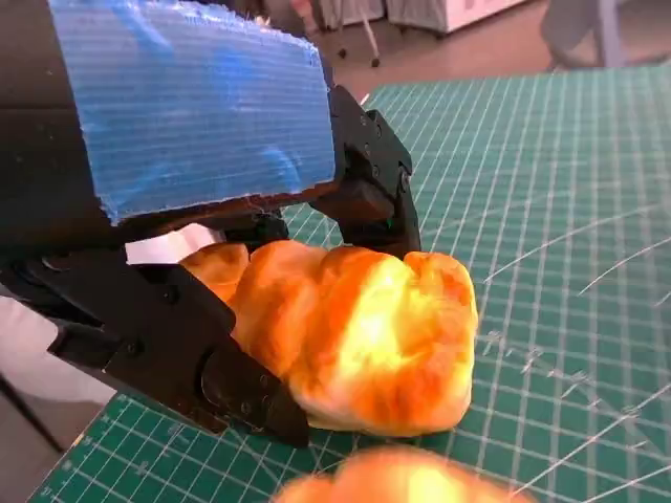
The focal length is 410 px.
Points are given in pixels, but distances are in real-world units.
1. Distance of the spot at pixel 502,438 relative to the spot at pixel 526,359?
~3.1 cm
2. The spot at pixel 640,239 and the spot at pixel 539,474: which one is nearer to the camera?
The spot at pixel 539,474
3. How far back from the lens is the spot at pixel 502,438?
~12.7 cm
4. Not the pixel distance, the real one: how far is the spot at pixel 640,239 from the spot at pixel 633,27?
~96.5 cm
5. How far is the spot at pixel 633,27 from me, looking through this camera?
~85.6 cm
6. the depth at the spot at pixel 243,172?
~6.9 cm
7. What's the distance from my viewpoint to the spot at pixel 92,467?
~15.3 cm
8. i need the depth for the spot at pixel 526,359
~14.5 cm
